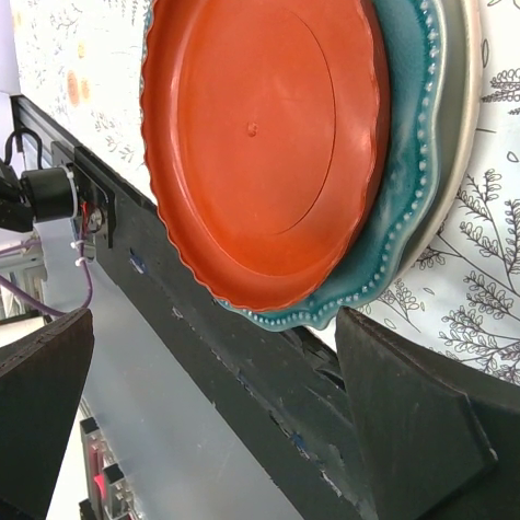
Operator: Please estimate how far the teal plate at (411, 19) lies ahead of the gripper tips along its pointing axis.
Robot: 2.2 in along the approach axis.
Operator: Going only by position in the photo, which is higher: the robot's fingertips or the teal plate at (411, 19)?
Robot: In the photo, the teal plate at (411, 19) appears higher than the robot's fingertips.
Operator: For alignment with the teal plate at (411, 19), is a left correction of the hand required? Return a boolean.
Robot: False
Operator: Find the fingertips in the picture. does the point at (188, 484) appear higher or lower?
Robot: The point at (188, 484) is lower in the picture.
